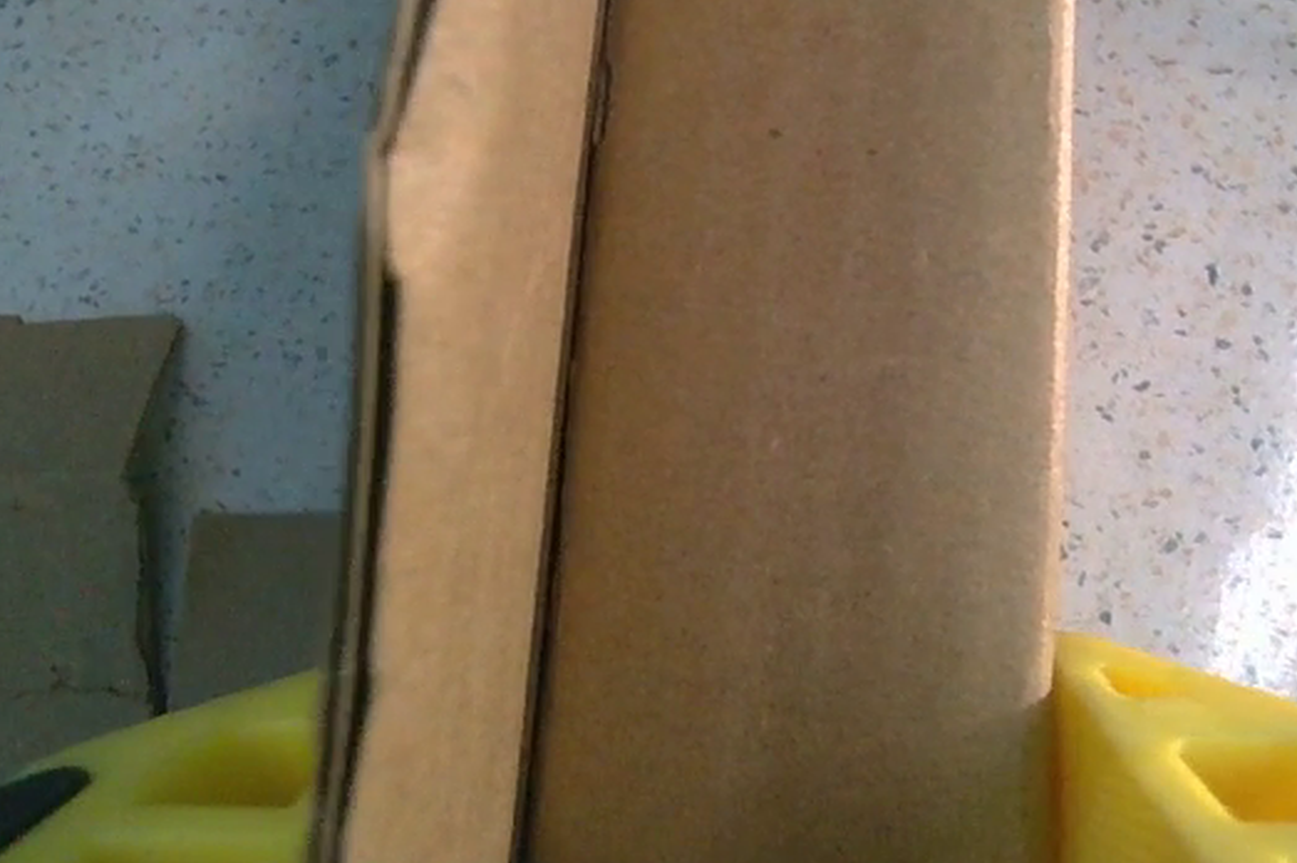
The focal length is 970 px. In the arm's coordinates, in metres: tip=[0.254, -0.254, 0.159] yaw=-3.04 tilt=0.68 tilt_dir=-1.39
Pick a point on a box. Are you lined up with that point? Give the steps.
Box: at (695, 641)
Where the gripper would land if lowered straight down: (766, 683)
Offset right in the picture ≈ -0.004 m
Offset up in the picture ≈ 0.005 m
Picture right, in the arm's axes = (cos(yaw), sin(yaw)) = (cos(-3.04), sin(-3.04)) = (-0.995, -0.101)
Picture up, in the arm's axes = (-sin(yaw), cos(yaw)) = (0.101, -0.995)
Move = offset right × picture right + offset up × picture up = -0.004 × (-0.995, -0.101) + 0.005 × (0.101, -0.995) = (0.004, -0.005) m
New position = tip + move = (0.254, -0.254) + (0.004, -0.005) = (0.258, -0.259) m
Length of the move = √(0.004² + (-0.005)²) = 0.006 m
Lined up (within 0.02 m)? 0.006 < 0.02, so yes
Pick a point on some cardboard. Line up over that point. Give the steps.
Cardboard: at (261, 571)
Where the gripper would land if lowered straight down: (766, 683)
Offset right in the picture ≈ -0.140 m
Offset up in the picture ≈ 0.002 m
Picture right, in the arm's axes = (cos(yaw), sin(yaw)) = (cos(-3.04), sin(-3.04)) = (-0.995, -0.101)
Picture up, in the arm's axes = (-sin(yaw), cos(yaw)) = (0.101, -0.995)
Move = offset right × picture right + offset up × picture up = -0.140 × (-0.995, -0.101) + 0.002 × (0.101, -0.995) = (0.140, 0.012) m
New position = tip + move = (0.254, -0.254) + (0.140, 0.012) = (0.394, -0.242) m
Length of the move = √(0.140² + 0.012²) = 0.141 m
Lined up before the move (within 0.02 m)? 0.141 ≥ 0.02, so no
